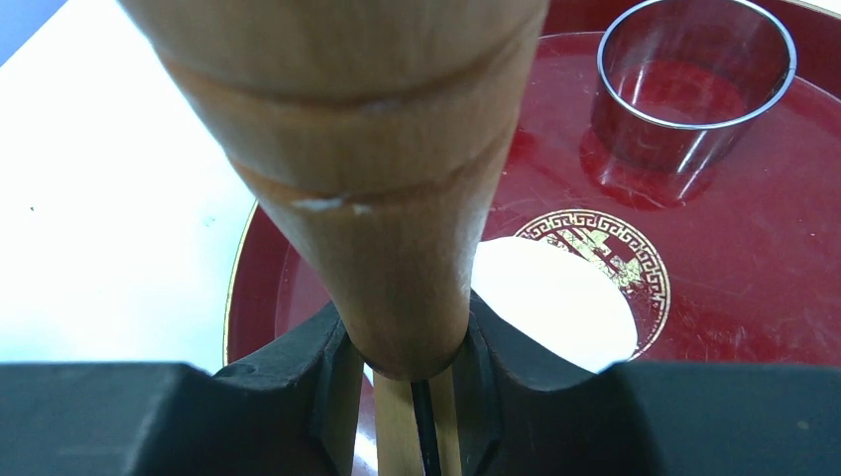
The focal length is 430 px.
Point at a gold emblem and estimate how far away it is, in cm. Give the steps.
Location: (585, 232)
Opposite edges: (556, 211), (664, 325)
Apparent span = sqrt((664 - 556)^2 + (325 - 211)^2) = 157 px
True span ≈ 6.4 cm
Depth = focal length * true span / apparent span = 430 * 6.4 / 157 = 17.5 cm
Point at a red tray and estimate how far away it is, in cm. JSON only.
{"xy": [713, 243], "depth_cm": 17.8}
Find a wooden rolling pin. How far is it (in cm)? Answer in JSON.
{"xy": [354, 94], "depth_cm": 4.0}
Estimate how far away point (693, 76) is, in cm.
20.5
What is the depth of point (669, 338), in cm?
16.8
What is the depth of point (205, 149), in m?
0.266
